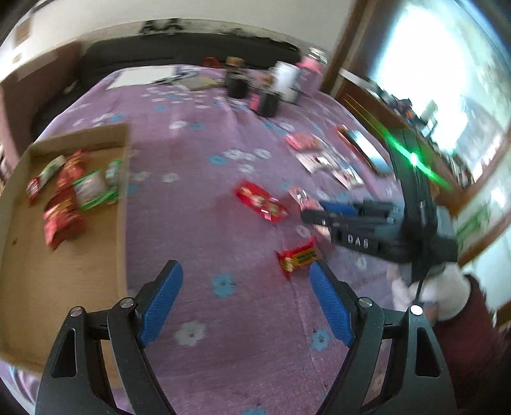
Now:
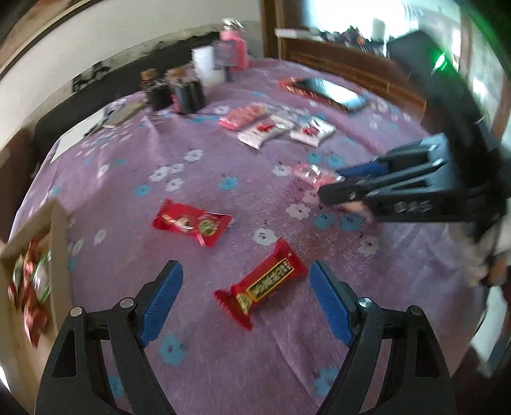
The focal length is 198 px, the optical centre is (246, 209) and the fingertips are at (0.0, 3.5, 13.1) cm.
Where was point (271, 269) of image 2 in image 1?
[306, 251]
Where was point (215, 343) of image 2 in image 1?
[258, 287]
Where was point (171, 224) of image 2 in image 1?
[245, 196]
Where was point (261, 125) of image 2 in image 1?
[317, 156]
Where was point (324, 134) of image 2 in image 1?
[356, 183]
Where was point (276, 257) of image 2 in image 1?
[309, 246]
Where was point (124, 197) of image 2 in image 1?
[199, 157]
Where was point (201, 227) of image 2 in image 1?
[270, 208]
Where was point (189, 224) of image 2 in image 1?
[260, 202]
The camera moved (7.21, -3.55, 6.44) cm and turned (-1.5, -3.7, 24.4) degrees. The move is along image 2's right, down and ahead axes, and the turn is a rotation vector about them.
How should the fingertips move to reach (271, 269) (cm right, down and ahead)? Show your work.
Same point in image 1: (306, 251)
Lens distortion: too large to triangulate
Depth by eye ≈ 12.8 cm
Right of the camera = (x − centre x) × depth ÷ focal length = (271 − 246) × 12.8 ÷ 198 = 1.6 cm
Down from the camera = (y − centre y) × depth ÷ focal length = (269 − 209) × 12.8 ÷ 198 = 3.9 cm
Offset = (right, down, depth) − fingertips = (1.6, 3.9, 12.8) − (0.0, 3.5, 13.1) = (1.6, 0.4, -0.3) cm
Between the fingers? yes
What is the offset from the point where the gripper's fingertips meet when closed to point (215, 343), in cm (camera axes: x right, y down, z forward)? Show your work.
Same point in image 1: (258, 287)
Lens distortion: too large to triangulate
Depth by eye ≈ 11.1 cm
Right of the camera ≈ -2.1 cm
Down from the camera ≈ 9.1 cm
Offset = (right, down, depth) − fingertips = (-2.1, 9.1, 11.1) − (0.0, 3.5, 13.1) = (-2.1, 5.6, -2.0) cm
Between the fingers? no
